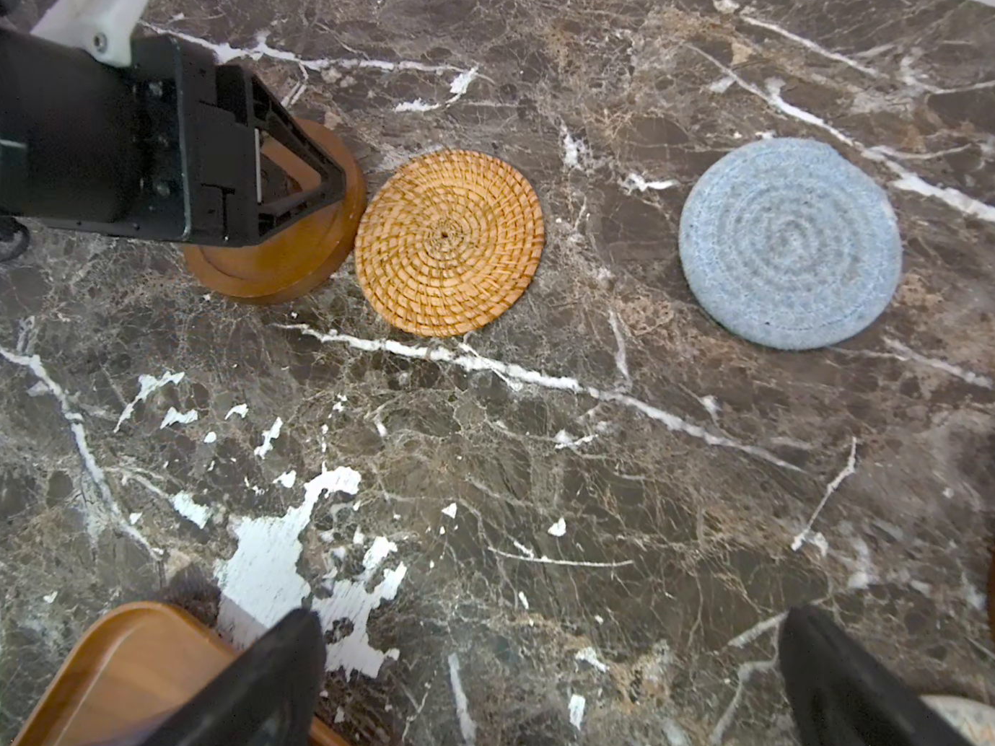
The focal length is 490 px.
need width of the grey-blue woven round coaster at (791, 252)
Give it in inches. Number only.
4.1
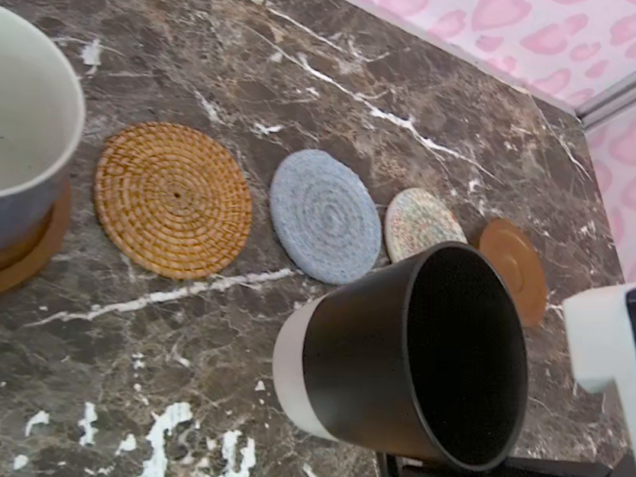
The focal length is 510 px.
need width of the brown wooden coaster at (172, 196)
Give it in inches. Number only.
4.1
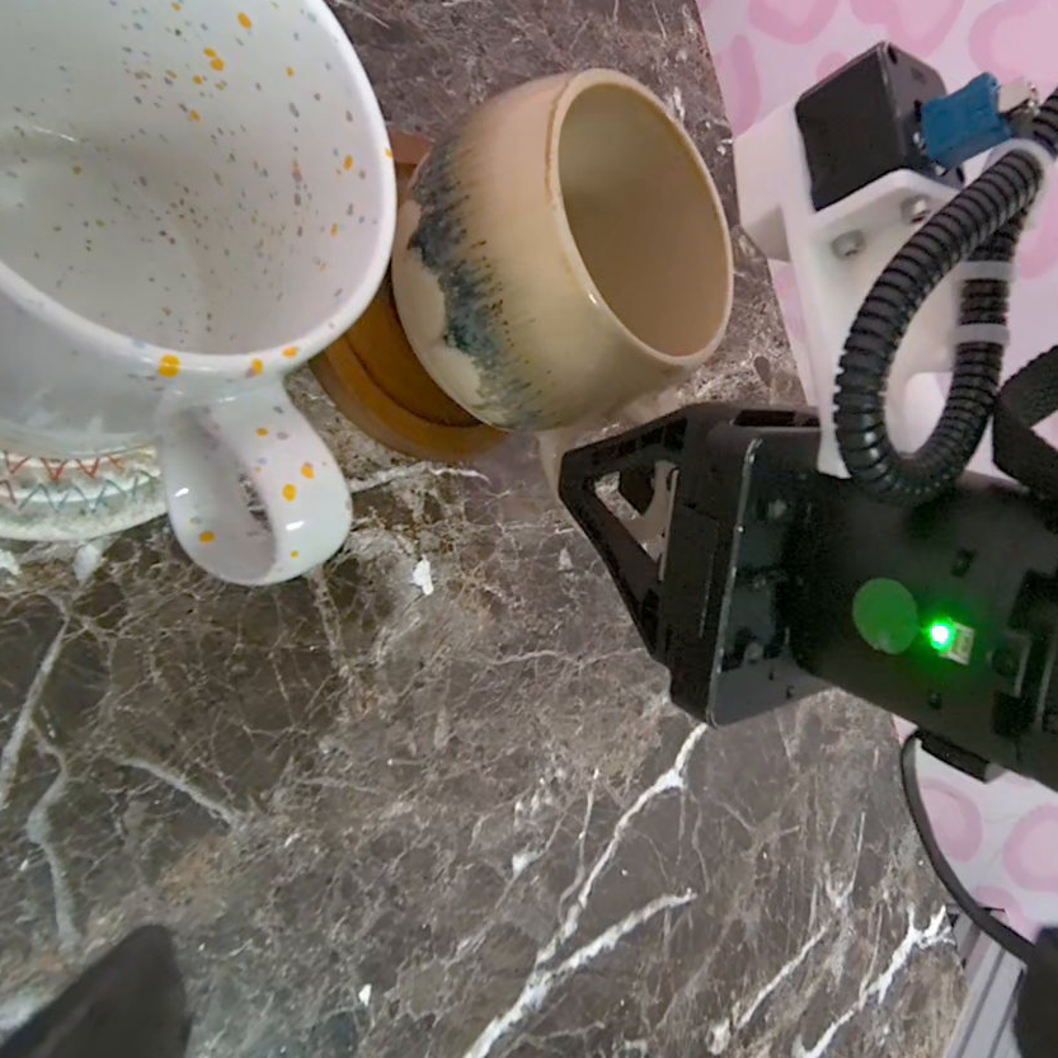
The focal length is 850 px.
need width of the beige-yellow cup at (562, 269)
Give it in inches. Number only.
4.3
